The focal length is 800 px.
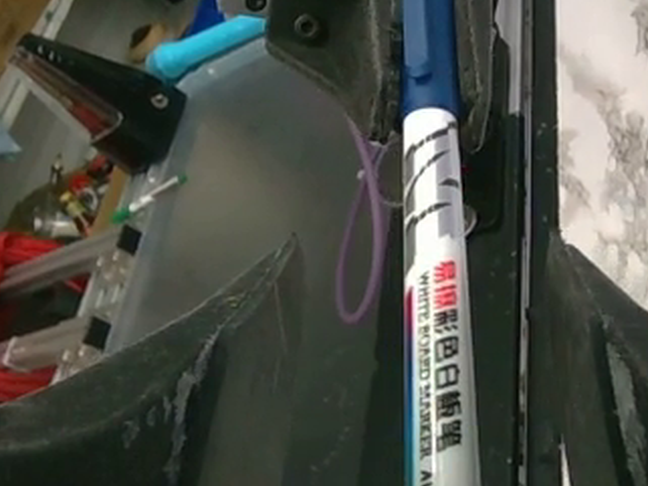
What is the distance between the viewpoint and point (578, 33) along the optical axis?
24.79 inches

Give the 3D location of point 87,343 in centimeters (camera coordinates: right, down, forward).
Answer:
(-24.3, 10.3, 89.8)

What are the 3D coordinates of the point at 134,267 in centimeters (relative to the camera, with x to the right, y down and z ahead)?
(-21.0, 2.5, 94.8)

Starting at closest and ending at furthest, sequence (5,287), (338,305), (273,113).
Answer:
(338,305) → (273,113) → (5,287)

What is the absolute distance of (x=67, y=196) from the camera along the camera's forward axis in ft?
7.39

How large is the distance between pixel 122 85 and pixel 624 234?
69.7 centimetres

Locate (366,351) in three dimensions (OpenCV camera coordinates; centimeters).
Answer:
(3.4, 8.3, 63.0)

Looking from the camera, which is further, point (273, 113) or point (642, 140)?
point (273, 113)

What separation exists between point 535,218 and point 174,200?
1.656 feet

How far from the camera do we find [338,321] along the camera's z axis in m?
0.67

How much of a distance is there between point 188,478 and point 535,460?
0.44 meters

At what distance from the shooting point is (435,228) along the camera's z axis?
0.13 metres

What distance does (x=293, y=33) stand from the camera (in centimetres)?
21.0

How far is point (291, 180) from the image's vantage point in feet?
2.67

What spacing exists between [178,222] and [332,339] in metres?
0.33

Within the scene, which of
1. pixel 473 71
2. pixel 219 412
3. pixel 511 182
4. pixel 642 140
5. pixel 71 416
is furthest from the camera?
pixel 511 182

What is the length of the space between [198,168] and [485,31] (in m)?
0.82

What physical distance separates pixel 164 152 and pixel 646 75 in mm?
649

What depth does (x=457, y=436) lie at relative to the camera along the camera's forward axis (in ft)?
0.37

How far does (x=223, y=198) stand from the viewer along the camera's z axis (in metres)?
0.89

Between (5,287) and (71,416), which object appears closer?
(71,416)

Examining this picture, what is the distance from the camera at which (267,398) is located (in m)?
0.13
